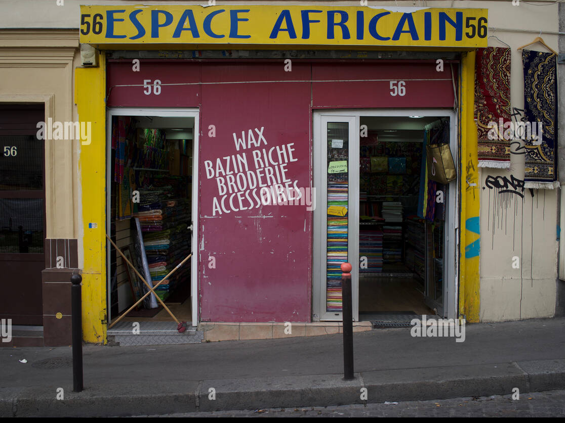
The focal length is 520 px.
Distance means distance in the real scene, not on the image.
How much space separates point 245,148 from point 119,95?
5.78 feet

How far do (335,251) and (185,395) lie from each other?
285 cm

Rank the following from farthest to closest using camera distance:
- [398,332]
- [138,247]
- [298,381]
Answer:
[138,247]
[398,332]
[298,381]

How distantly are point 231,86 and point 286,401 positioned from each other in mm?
3903

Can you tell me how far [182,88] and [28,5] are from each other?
2.21 metres

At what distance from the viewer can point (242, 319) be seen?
6701 millimetres

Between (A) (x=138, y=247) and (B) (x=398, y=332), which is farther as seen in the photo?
(A) (x=138, y=247)

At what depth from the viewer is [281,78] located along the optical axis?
664cm

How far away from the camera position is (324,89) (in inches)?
262

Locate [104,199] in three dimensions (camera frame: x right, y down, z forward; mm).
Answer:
(-2290, -155, 6688)

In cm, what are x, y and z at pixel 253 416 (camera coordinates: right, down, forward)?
(-26, 187, 469)

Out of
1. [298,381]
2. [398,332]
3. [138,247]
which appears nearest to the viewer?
[298,381]

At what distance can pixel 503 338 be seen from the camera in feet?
20.2

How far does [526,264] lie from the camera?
6.76 metres

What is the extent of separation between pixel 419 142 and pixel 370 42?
458 centimetres

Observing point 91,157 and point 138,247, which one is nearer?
point 91,157

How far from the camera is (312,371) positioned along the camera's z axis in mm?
5331

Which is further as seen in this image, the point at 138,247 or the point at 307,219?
the point at 138,247

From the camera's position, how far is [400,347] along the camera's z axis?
19.7ft

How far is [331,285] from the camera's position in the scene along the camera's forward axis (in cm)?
686

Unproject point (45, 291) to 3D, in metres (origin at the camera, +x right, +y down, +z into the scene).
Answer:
(-3.02, 1.02, 6.61)

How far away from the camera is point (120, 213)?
7392 mm

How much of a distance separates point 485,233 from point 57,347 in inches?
225
